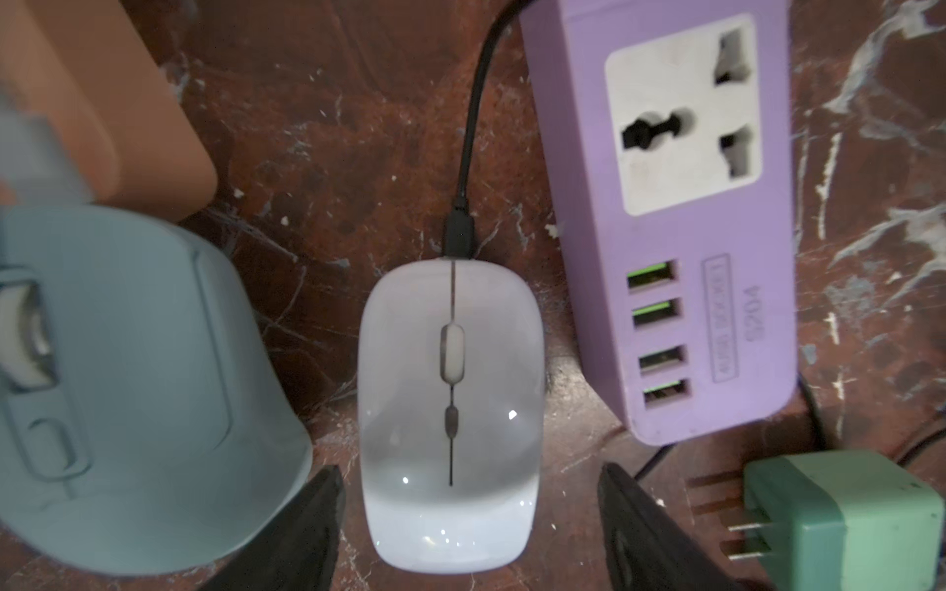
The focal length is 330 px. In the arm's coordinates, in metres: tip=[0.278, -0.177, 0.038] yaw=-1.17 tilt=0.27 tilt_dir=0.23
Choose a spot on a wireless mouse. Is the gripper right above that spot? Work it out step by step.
Wireless mouse: pixel (451, 409)
Where the gripper would land: (470, 471)
Gap right in the picture ≈ -0.005 m
Gap up in the picture ≈ 0.018 m
Picture right, in the arm's axes = (cos(yaw), sin(yaw)) = (cos(-1.17), sin(-1.17)) = (0.390, -0.921)
Picture up, in the arm's axes = (-sin(yaw), cos(yaw)) = (0.921, 0.390)
Move = gap right * picture right + gap up * picture up = -0.005 * (0.390, -0.921) + 0.018 * (0.921, 0.390) = (0.015, 0.012) m
New position = tip + move = (0.278, -0.177) + (0.015, 0.012) = (0.293, -0.165) m
Distance to move = sqrt(0.015^2 + 0.012^2) = 0.019 m
Lined up (within 0.02 m)? 0.019 < 0.02, so yes
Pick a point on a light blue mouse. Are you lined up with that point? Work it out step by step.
Light blue mouse: pixel (127, 383)
Where the gripper would land: (470, 471)
Gap right in the picture ≈ -0.069 m
Gap up in the picture ≈ 0.039 m
Picture right, in the arm's axes = (cos(yaw), sin(yaw)) = (cos(-1.17), sin(-1.17)) = (0.390, -0.921)
Picture up, in the arm's axes = (-sin(yaw), cos(yaw)) = (0.921, 0.390)
Move = gap right * picture right + gap up * picture up = -0.069 * (0.390, -0.921) + 0.039 * (0.921, 0.390) = (0.009, 0.079) m
New position = tip + move = (0.278, -0.177) + (0.009, 0.079) = (0.287, -0.098) m
Distance to move = sqrt(0.009^2 + 0.079^2) = 0.080 m
Lined up (within 0.02 m)? 0.080 >= 0.02, so no
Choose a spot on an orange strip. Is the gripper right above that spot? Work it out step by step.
Orange strip: pixel (102, 101)
Where the gripper would land: (470, 471)
Gap right in the picture ≈ -0.083 m
Gap up in the picture ≈ 0.094 m
Picture right, in the arm's axes = (cos(yaw), sin(yaw)) = (cos(-1.17), sin(-1.17)) = (0.390, -0.921)
Picture up, in the arm's axes = (-sin(yaw), cos(yaw)) = (0.921, 0.390)
Move = gap right * picture right + gap up * picture up = -0.083 * (0.390, -0.921) + 0.094 * (0.921, 0.390) = (0.054, 0.113) m
New position = tip + move = (0.278, -0.177) + (0.054, 0.113) = (0.332, -0.064) m
Distance to move = sqrt(0.054^2 + 0.113^2) = 0.125 m
Lined up (within 0.02 m)? 0.125 >= 0.02, so no
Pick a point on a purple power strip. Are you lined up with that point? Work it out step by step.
Purple power strip: pixel (665, 230)
Where the gripper would land: (470, 471)
Gap right in the picture ≈ 0.049 m
Gap up in the picture ≈ 0.066 m
Picture right, in the arm's axes = (cos(yaw), sin(yaw)) = (cos(-1.17), sin(-1.17)) = (0.390, -0.921)
Picture up, in the arm's axes = (-sin(yaw), cos(yaw)) = (0.921, 0.390)
Move = gap right * picture right + gap up * picture up = 0.049 * (0.390, -0.921) + 0.066 * (0.921, 0.390) = (0.080, -0.019) m
New position = tip + move = (0.278, -0.177) + (0.080, -0.019) = (0.358, -0.196) m
Distance to move = sqrt(0.080^2 + (-0.019)^2) = 0.082 m
Lined up (within 0.02 m)? 0.082 >= 0.02, so no
